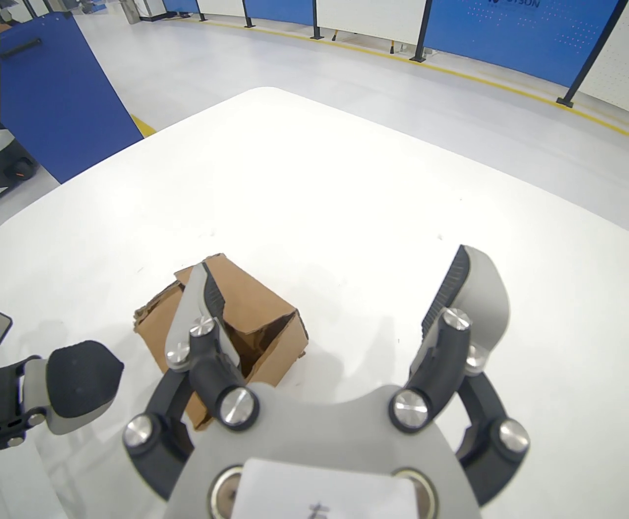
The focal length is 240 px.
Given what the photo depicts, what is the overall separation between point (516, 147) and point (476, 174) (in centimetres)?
175.1

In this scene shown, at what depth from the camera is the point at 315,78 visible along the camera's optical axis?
7.572 feet

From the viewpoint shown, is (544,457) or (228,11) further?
(228,11)

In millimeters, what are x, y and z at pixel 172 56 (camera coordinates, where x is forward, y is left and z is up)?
(2813, 1990, 2452)

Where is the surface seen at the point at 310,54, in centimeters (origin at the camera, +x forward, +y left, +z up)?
(275.4, 18.0, 231.3)

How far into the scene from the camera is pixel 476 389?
77 millimetres

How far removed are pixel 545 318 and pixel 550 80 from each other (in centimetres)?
299.6

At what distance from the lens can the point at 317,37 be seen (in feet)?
10.339

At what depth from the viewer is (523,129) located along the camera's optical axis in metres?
1.743

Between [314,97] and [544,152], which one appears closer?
[544,152]

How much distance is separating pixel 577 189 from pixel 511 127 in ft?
2.305

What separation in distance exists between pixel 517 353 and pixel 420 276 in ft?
0.359

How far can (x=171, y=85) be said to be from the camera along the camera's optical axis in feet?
7.453

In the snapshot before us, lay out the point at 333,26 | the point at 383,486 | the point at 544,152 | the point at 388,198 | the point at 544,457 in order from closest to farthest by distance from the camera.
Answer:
the point at 383,486
the point at 544,457
the point at 388,198
the point at 544,152
the point at 333,26

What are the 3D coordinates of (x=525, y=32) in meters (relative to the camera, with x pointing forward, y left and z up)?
(1.889, -1.726, 1.861)

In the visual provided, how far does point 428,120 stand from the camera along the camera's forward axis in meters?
1.819

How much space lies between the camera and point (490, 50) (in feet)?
7.137

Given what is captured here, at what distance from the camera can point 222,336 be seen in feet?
0.280

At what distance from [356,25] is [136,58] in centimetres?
292.0

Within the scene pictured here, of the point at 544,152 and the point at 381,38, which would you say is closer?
the point at 544,152

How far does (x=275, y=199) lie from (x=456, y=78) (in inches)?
113.40

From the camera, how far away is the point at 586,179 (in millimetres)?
1420

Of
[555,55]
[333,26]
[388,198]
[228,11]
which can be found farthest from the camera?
[228,11]
